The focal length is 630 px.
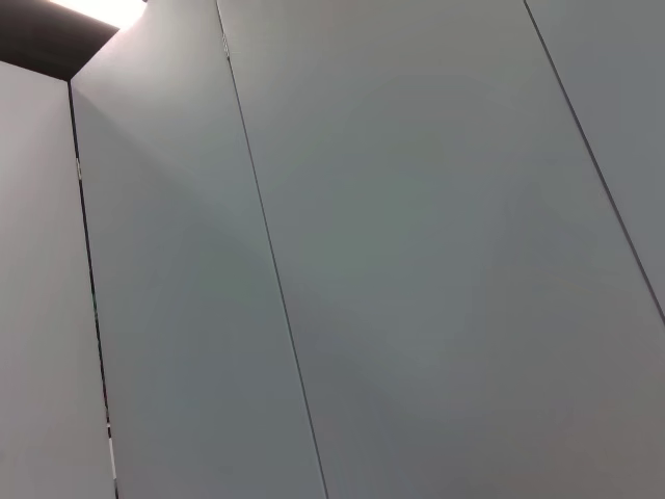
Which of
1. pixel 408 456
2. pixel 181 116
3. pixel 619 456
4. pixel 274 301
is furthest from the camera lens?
pixel 181 116

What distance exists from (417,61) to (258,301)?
0.34 meters

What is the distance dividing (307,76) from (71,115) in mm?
608

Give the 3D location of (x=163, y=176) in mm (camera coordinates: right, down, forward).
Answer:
(-267, -114, 959)

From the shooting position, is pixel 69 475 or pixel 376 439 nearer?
pixel 376 439

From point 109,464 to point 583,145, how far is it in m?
0.77

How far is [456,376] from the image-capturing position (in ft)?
1.90

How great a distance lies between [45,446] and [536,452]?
0.66 m

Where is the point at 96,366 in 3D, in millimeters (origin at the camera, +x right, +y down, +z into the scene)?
(-372, 176, 969)

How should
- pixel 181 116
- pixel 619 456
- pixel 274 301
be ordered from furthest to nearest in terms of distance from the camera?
pixel 181 116, pixel 274 301, pixel 619 456

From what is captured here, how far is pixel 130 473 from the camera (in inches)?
35.17

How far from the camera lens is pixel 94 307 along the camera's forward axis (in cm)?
101.7

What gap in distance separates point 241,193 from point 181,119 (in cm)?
19.9

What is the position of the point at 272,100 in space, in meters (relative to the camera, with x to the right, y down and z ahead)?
(-0.086, -0.194, 0.813)

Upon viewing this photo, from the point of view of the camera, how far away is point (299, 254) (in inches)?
29.30

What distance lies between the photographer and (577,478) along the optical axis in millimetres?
496

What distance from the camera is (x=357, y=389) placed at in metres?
0.66

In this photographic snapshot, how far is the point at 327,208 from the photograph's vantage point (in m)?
0.72

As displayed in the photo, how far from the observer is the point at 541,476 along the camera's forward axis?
0.52m

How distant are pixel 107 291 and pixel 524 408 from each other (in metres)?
0.71

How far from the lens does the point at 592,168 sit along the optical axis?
0.52 meters

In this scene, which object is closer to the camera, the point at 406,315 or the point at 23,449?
the point at 406,315

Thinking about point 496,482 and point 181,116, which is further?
point 181,116
